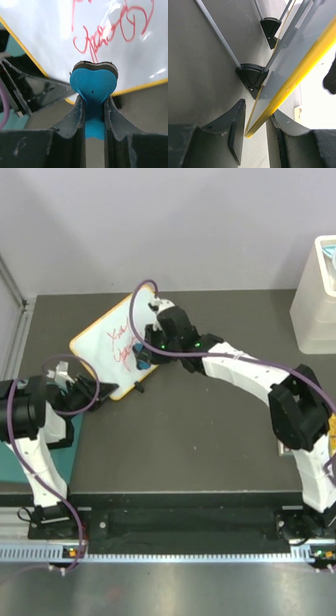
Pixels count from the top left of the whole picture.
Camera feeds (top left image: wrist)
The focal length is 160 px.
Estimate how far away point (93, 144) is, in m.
0.288
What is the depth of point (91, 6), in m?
0.177
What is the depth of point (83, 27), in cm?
19.2
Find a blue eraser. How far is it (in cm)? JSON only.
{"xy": [93, 80], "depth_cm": 12.2}
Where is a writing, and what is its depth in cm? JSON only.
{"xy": [110, 39], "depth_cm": 19.5}
